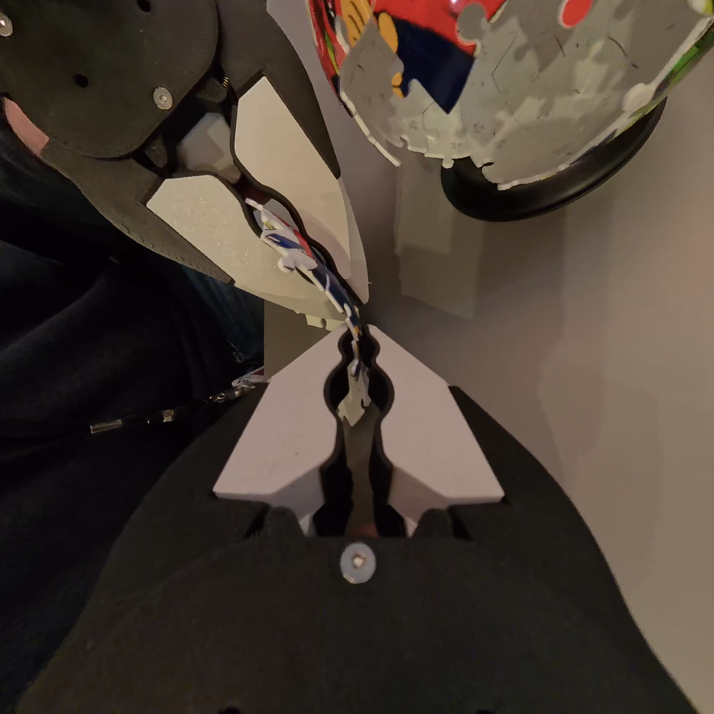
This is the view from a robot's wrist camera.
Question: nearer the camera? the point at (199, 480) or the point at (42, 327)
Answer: It looks like the point at (199, 480) is nearer.

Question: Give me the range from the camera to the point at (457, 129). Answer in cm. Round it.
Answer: 9 cm, roughly.

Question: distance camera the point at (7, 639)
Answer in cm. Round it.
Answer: Depth: 14 cm.

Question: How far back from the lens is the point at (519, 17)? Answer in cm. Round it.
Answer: I'd say 6 cm.

